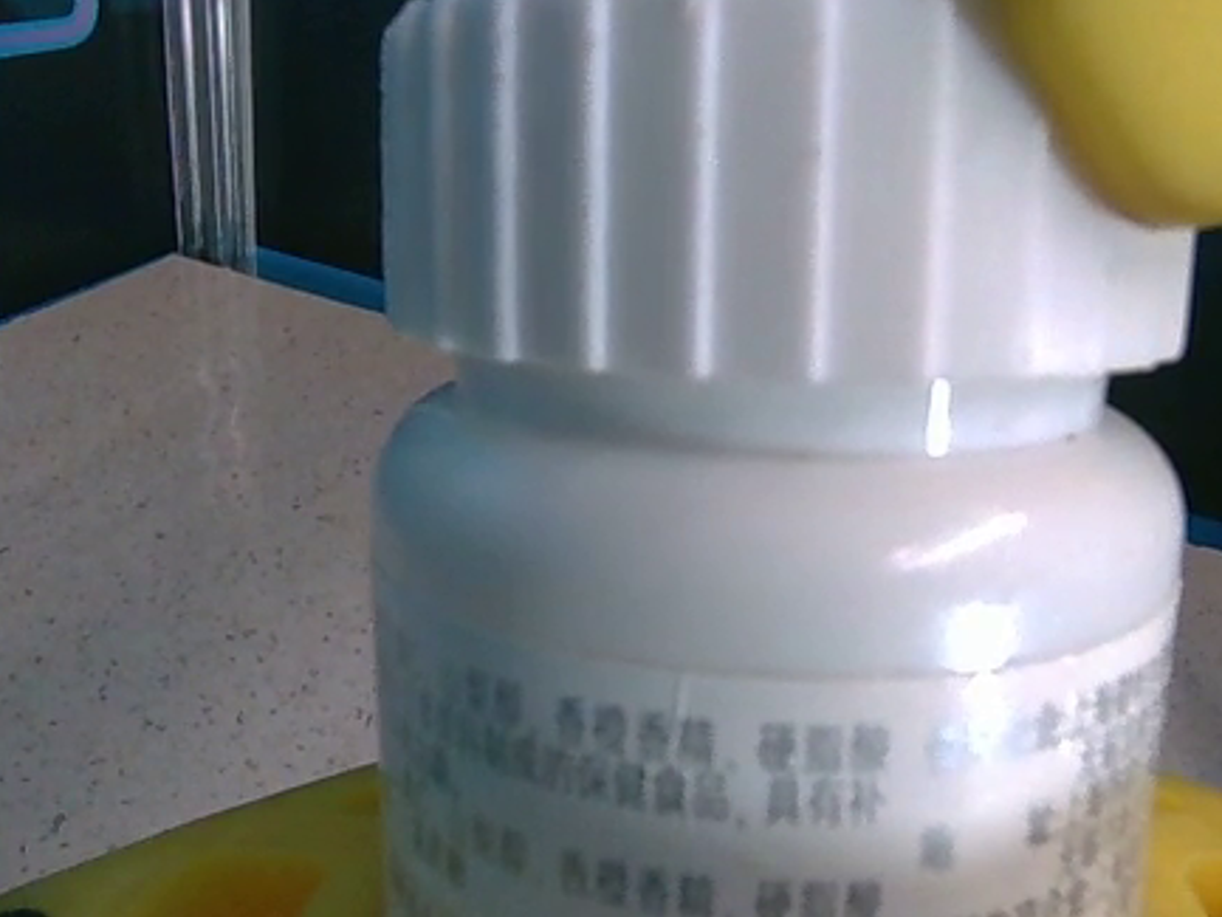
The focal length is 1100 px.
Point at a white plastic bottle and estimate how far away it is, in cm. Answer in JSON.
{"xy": [777, 537], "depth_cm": 4.6}
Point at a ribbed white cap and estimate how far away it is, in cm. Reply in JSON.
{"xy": [684, 170], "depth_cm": 4.1}
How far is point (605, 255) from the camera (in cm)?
4.4
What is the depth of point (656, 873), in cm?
4.7
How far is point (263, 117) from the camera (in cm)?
75.2
